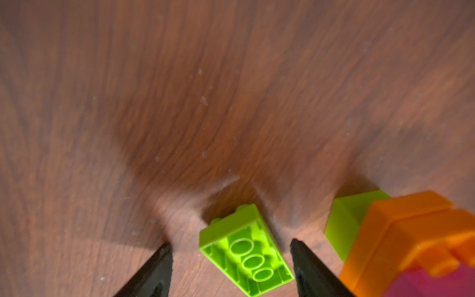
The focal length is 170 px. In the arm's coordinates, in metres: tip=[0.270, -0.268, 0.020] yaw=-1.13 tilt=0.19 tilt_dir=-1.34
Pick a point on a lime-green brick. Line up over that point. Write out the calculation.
Lime-green brick: at (247, 254)
Going straight down, the gripper lands at: (234, 247)
Offset right in the image: about 0.005 m
Offset up in the image: about -0.003 m
Image right, in the arm's axes = (cos(yaw), sin(yaw)) = (cos(-1.13), sin(-1.13)) = (0.427, -0.904)
Image up, in the arm's axes = (-sin(yaw), cos(yaw)) = (0.904, 0.427)
Move = offset right * image right + offset up * image up = 0.005 * (0.427, -0.904) + (-0.003) * (0.904, 0.427) = (-0.001, -0.006) m
Goal = tip + move = (0.270, -0.268) + (-0.001, -0.006) = (0.269, -0.274) m
Distance to move = sqrt((-0.001)^2 + (-0.006)^2) = 0.006 m
Lined up to begin with (within 0.02 m)? 0.006 < 0.02, so yes
